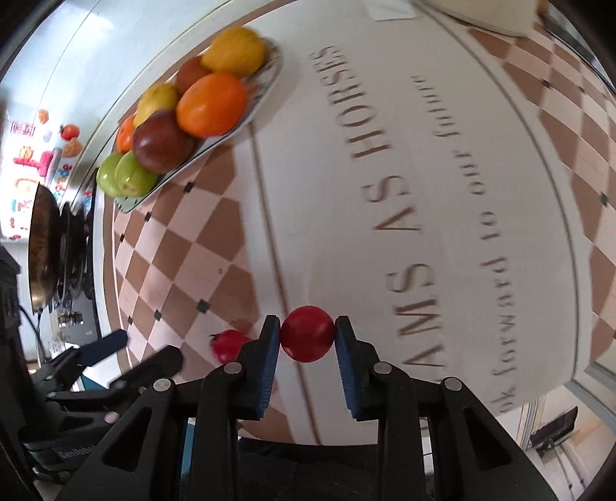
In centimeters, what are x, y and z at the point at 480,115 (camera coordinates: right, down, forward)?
(13.3, -11.2, 11.9)

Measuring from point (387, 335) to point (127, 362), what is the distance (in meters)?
0.375

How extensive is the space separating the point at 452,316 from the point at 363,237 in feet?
0.259

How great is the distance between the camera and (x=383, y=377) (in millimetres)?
68

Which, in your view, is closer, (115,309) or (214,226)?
(214,226)

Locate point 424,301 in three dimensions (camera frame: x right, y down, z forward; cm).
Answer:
(7.5, 2.5, 13.6)

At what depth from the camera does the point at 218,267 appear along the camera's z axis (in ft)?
0.644

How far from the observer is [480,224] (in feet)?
0.405

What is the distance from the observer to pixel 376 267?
0.488 ft

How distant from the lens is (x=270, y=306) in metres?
0.176

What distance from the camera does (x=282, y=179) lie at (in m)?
0.176

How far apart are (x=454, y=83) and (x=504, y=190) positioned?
9.9cm

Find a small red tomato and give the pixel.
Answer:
[307, 333]

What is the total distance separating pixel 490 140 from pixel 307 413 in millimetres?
251

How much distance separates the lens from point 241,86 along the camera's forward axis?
0.155 metres

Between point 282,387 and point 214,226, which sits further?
point 214,226

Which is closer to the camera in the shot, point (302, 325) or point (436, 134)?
point (302, 325)

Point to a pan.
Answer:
(44, 239)

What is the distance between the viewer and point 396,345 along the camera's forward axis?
0.465 feet
